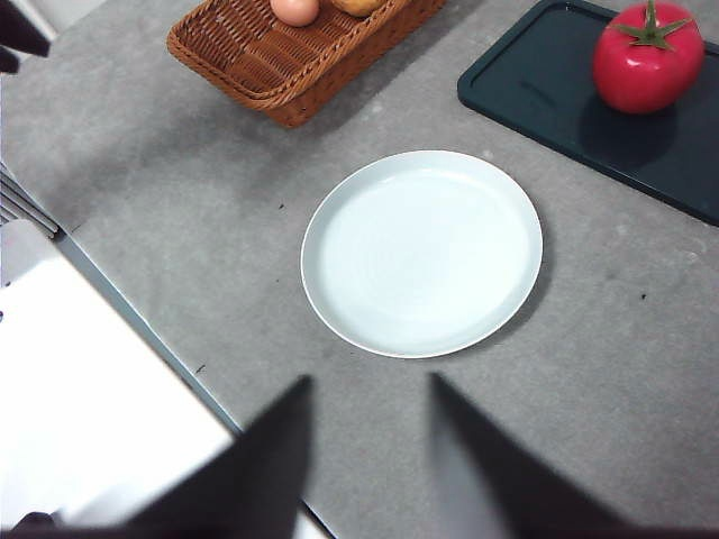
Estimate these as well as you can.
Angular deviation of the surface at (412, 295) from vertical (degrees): 90
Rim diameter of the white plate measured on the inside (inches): 6.9
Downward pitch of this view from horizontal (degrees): 58
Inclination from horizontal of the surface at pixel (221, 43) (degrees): 71
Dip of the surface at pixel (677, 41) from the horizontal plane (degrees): 27
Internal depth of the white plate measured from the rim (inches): 0.5
